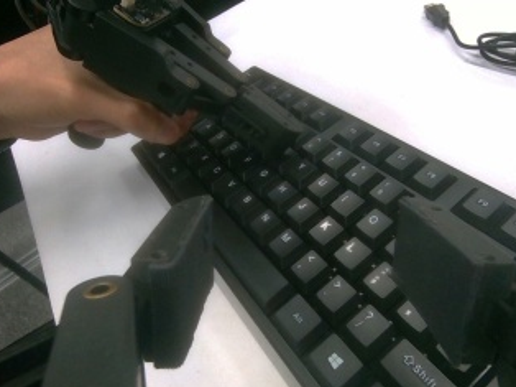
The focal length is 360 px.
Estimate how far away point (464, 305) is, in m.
0.068
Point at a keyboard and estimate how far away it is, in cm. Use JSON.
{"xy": [308, 208], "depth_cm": 19.2}
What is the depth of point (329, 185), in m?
0.197
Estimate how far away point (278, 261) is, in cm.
17.9
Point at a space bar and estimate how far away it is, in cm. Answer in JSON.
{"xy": [268, 287], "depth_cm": 17.0}
